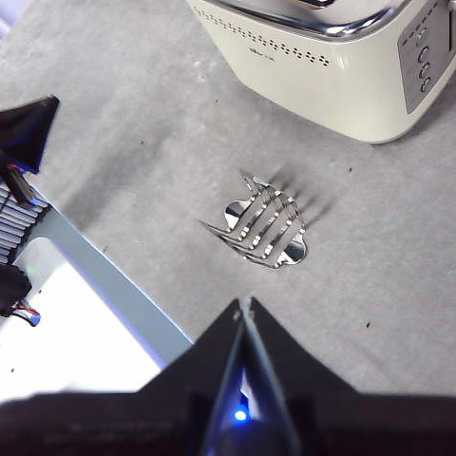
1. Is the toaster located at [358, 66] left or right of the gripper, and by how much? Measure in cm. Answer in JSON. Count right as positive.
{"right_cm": 8.7}
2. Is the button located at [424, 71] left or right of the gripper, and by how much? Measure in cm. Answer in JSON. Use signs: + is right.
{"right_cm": 15.4}
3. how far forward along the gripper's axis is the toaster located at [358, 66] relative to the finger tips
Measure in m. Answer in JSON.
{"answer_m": 0.251}
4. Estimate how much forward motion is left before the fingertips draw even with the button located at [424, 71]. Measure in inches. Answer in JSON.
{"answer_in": 11.4}
